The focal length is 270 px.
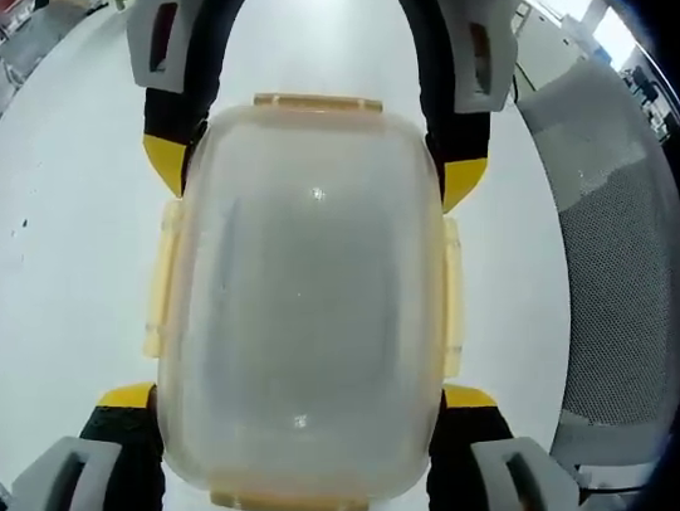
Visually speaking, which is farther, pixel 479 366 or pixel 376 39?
pixel 376 39

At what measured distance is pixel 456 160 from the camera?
0.318ft

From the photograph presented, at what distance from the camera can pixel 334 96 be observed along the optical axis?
20.3cm

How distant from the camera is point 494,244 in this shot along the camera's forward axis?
180mm

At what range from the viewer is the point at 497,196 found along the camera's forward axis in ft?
0.630

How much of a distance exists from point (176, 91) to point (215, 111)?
0.142m

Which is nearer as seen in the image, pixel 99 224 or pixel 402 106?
pixel 99 224

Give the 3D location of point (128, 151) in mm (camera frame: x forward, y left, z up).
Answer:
(174, 189, 99)

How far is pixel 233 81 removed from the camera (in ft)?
0.662

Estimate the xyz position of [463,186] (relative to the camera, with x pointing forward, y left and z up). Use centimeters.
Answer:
(10.6, -5.4, 3.0)

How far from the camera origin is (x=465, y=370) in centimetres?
15.3

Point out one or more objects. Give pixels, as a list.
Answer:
- white table [53, 273]
- clear plastic food container [308, 298]
- grey mesh office chair [619, 248]

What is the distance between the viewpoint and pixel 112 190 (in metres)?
0.163

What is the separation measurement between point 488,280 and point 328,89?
0.202m

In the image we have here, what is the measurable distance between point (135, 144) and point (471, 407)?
0.990 feet

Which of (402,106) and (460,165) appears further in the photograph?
(402,106)

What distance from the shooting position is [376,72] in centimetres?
21.9

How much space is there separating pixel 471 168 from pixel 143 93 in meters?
0.320
